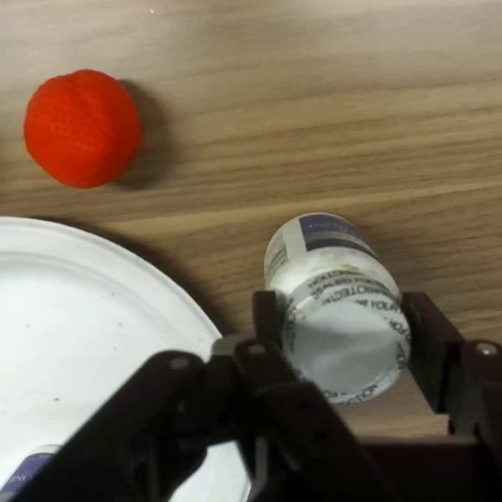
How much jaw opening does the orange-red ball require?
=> Roughly 4.4 cm.
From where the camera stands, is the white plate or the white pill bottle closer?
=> The white pill bottle.
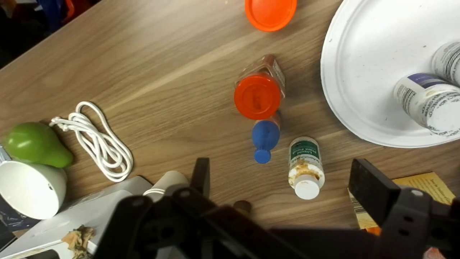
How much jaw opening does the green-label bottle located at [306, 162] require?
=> Roughly 3.9 cm.
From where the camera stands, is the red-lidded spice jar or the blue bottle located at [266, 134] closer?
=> The red-lidded spice jar.
